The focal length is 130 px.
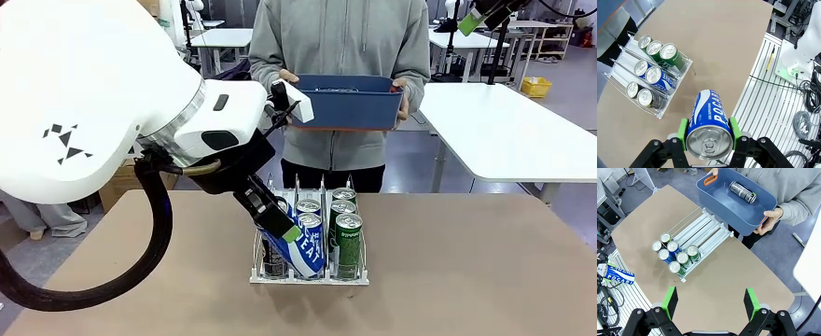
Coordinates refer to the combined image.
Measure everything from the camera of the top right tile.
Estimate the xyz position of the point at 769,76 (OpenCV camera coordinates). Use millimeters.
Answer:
(309, -44, 593)

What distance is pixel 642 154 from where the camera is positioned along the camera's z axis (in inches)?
3.20

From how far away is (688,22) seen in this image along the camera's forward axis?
540 millimetres

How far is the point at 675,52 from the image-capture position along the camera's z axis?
34.1cm

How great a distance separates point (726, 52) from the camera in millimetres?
488

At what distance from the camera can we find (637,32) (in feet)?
1.79

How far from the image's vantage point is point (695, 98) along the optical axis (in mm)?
448

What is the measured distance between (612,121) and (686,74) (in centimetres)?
41.7

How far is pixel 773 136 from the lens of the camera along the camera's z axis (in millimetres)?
516

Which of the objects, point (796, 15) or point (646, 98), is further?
point (796, 15)

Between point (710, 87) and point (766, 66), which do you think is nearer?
point (710, 87)

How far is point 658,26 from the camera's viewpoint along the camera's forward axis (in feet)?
1.79

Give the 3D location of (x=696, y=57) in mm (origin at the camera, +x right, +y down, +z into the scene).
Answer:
(-53, -107, 488)

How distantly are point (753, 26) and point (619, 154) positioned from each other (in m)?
0.86

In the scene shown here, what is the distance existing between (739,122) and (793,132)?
0.995 feet

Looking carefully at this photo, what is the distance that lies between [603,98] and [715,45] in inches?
23.77

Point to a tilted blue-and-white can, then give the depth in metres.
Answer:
(709,113), 0.133 metres

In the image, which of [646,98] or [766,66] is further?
[766,66]
